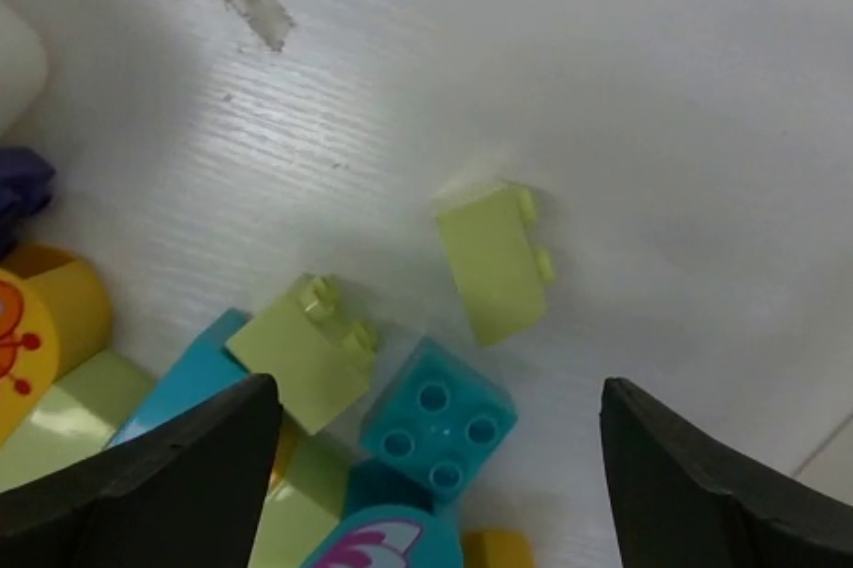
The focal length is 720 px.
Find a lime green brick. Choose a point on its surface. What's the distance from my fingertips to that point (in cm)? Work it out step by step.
Where the fingertips would meet: pixel (436, 392), depth ~ 14.9 cm
Lime green brick: pixel (504, 272), depth ~ 16.4 cm
Ahead = object depth - fingertip depth = 16.4 - 14.9 = 1.5 cm
Right of the fingertips ~ 1.5 cm
Down from the fingertips ~ -2.5 cm
Distance = sqrt(ahead**2 + right**2 + down**2) = sqrt(1.5**2 + 1.5**2 + (-2.5)**2) = 3.3 cm
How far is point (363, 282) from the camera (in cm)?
20.2
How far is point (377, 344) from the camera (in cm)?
20.6
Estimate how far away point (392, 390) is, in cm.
19.6
